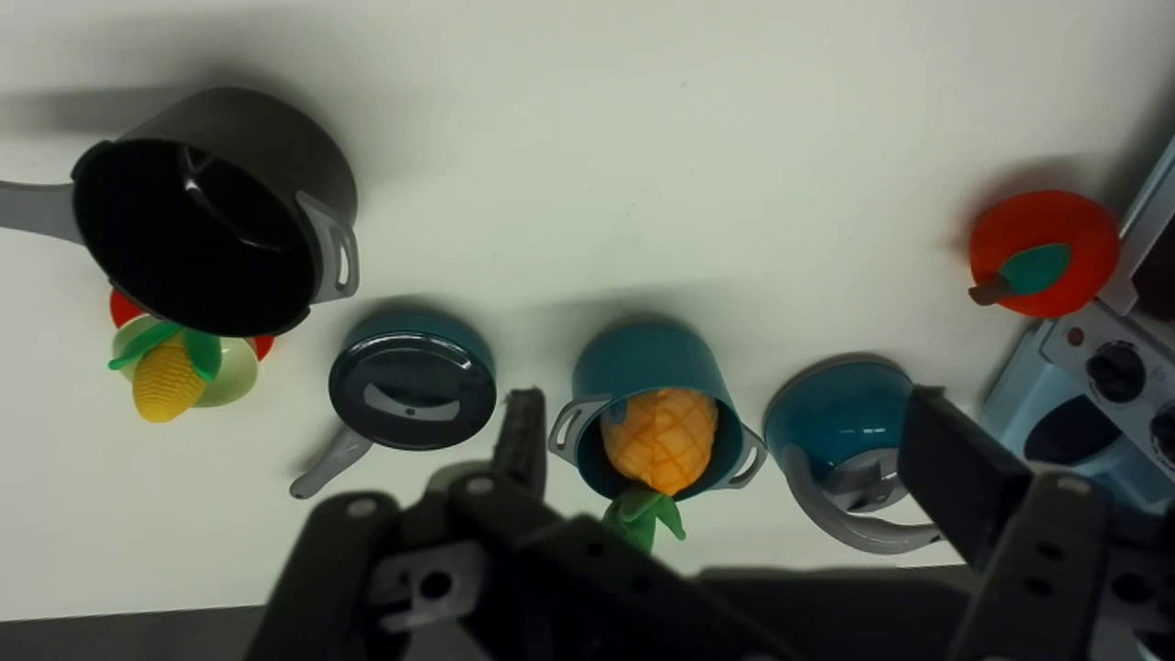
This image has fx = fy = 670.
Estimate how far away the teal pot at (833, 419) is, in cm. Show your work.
Real span ≈ 13.9 cm
Edges: (828, 360), (864, 550)
Span in the image = √((864 − 828)² + (550 − 360)²) = 193 px
Distance from the camera = focal length × real span / span in the image = 670 × 13.9 / 193 = 48.3 cm
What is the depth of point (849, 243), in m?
0.46
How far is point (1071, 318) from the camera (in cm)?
46.4
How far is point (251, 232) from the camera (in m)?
0.40
